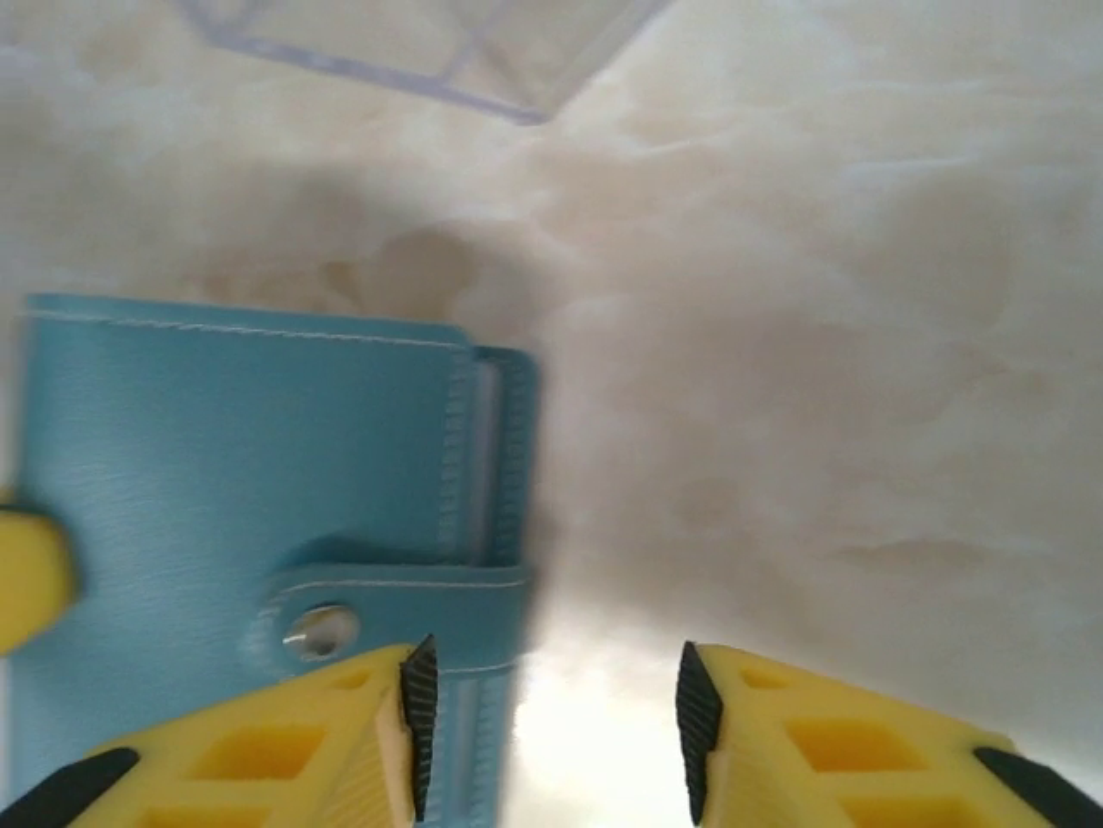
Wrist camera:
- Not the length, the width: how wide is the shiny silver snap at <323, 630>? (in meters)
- roughly 0.011m
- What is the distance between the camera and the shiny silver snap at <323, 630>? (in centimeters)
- roughly 11.0cm
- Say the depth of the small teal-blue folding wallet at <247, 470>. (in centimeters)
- roughly 10.7cm
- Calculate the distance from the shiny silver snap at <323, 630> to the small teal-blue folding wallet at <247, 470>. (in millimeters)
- roughly 29mm
